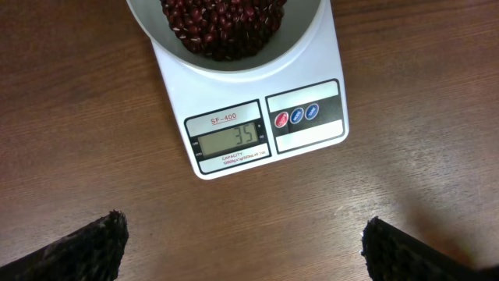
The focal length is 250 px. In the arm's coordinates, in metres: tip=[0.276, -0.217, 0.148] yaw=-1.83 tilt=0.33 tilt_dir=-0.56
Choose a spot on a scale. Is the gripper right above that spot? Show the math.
Scale: at (262, 115)
Where the gripper would land: (233, 156)
Offset right in the picture ≈ 0.025 m
Offset up in the picture ≈ 0.037 m
Picture right, in the arm's axes = (cos(yaw), sin(yaw)) = (cos(-1.83), sin(-1.83)) = (-0.256, -0.967)
Picture up, in the arm's axes = (-sin(yaw), cos(yaw)) = (0.967, -0.256)
Move = offset right · picture right + offset up · picture up = 0.025 · (-0.256, -0.967) + 0.037 · (0.967, -0.256) = (0.029, -0.034) m
Target = tip + move = (0.276, -0.217) + (0.029, -0.034) = (0.305, -0.251) m
Distance to move = √(0.029² + (-0.034)²) = 0.045 m
Lined up (within 0.02 m)? 0.045 ≥ 0.02, so no
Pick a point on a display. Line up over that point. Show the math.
Display: at (236, 136)
Where the gripper would land: (233, 156)
Offset right in the picture ≈ 0.002 m
Offset up in the picture ≈ 0.018 m
Picture right, in the arm's axes = (cos(yaw), sin(yaw)) = (cos(-1.83), sin(-1.83)) = (-0.256, -0.967)
Picture up, in the arm's axes = (-sin(yaw), cos(yaw)) = (0.967, -0.256)
Move = offset right · picture right + offset up · picture up = 0.002 · (-0.256, -0.967) + 0.018 · (0.967, -0.256) = (0.017, -0.007) m
Target = tip + move = (0.276, -0.217) + (0.017, -0.007) = (0.293, -0.224) m
Distance to move = √(0.017² + (-0.007)²) = 0.018 m
Already lined up (within 0.02 m)? 0.018 < 0.02, so yes
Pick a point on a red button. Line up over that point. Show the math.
Red button: at (283, 117)
Where the gripper would land: (233, 156)
Offset right in the picture ≈ 0.045 m
Offset up in the picture ≈ 0.036 m
Picture right, in the arm's axes = (cos(yaw), sin(yaw)) = (cos(-1.83), sin(-1.83)) = (-0.256, -0.967)
Picture up, in the arm's axes = (-sin(yaw), cos(yaw)) = (0.967, -0.256)
Move = offset right · picture right + offset up · picture up = 0.045 · (-0.256, -0.967) + 0.036 · (0.967, -0.256) = (0.023, -0.053) m
Target = tip + move = (0.276, -0.217) + (0.023, -0.053) = (0.299, -0.270) m
Distance to move = √(0.023² + (-0.053)²) = 0.058 m
Already lined up (within 0.02 m)? 0.058 ≥ 0.02, so no
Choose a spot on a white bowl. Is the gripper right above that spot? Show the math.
White bowl: at (290, 40)
Where the gripper would land: (233, 156)
Offset right in the picture ≈ 0.035 m
Offset up in the picture ≈ 0.089 m
Picture right, in the arm's axes = (cos(yaw), sin(yaw)) = (cos(-1.83), sin(-1.83)) = (-0.256, -0.967)
Picture up, in the arm's axes = (-sin(yaw), cos(yaw)) = (0.967, -0.256)
Move = offset right · picture right + offset up · picture up = 0.035 · (-0.256, -0.967) + 0.089 · (0.967, -0.256) = (0.077, -0.057) m
Target = tip + move = (0.276, -0.217) + (0.077, -0.057) = (0.353, -0.274) m
Distance to move = √(0.077² + (-0.057)²) = 0.096 m
Lined up (within 0.02 m)? 0.096 ≥ 0.02, so no
